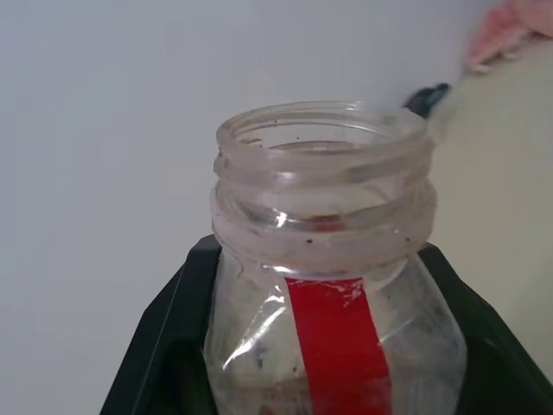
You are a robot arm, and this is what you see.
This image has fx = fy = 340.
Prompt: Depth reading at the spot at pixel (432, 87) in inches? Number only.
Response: 22.6

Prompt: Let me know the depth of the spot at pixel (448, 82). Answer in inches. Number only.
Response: 25.4

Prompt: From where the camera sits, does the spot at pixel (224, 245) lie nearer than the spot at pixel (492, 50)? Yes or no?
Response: yes

